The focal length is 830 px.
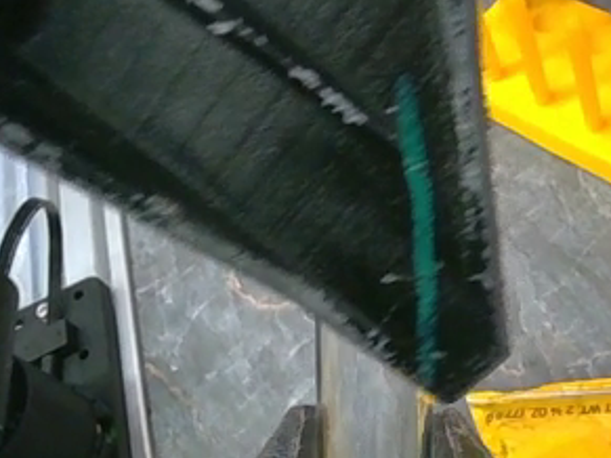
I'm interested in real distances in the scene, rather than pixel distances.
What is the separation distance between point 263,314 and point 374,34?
1.102 feet

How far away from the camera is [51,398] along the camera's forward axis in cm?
37.7

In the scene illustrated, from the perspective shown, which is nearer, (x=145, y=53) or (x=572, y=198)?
(x=145, y=53)

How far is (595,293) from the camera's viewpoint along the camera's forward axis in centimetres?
35.0

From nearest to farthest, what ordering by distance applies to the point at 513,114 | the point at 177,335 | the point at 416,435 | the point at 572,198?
the point at 416,435 < the point at 572,198 < the point at 513,114 < the point at 177,335

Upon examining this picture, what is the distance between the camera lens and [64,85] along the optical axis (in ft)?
0.31

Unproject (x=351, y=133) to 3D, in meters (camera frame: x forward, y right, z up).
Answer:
(0.096, 0.005, 0.011)

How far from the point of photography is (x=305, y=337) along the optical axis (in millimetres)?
402

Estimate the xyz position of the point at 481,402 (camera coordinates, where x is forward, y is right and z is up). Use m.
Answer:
(0.323, 0.071, -0.070)

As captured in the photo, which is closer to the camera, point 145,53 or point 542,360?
point 145,53

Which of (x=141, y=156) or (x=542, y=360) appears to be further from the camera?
(x=542, y=360)

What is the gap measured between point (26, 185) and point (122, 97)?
482mm

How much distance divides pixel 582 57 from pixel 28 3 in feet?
0.97

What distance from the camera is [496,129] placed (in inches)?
16.64

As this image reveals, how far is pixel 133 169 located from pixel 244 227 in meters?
0.01

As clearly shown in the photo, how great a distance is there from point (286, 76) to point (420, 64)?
15mm

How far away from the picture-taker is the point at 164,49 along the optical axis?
9.4 centimetres

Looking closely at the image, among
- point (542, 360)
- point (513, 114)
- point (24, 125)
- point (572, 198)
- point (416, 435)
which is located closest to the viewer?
point (24, 125)

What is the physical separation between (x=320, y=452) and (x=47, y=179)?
0.45 meters

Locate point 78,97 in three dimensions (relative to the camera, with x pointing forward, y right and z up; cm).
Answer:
(9.6, -2.5, 1.4)

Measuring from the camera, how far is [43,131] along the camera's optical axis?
0.09m

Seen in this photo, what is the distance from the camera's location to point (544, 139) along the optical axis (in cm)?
39.8

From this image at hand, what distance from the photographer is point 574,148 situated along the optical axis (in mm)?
383
